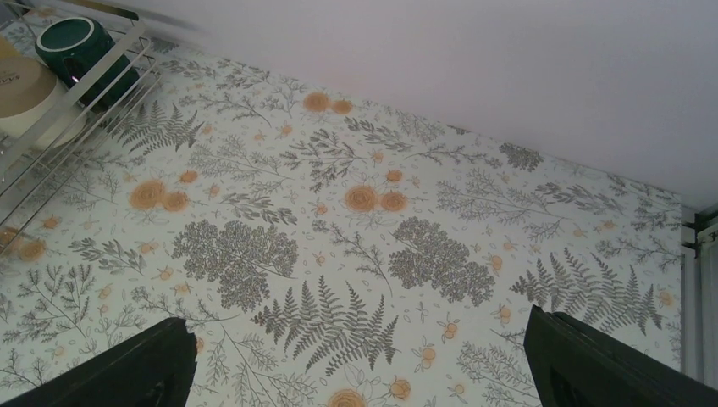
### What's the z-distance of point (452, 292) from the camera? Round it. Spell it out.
Sixteen inches.

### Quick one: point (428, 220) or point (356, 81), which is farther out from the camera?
Point (356, 81).

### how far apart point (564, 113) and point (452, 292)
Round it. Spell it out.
Ten inches.

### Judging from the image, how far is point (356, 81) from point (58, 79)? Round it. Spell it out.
Fifteen inches.

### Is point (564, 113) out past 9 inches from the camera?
Yep.

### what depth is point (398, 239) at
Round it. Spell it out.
Seventeen inches.

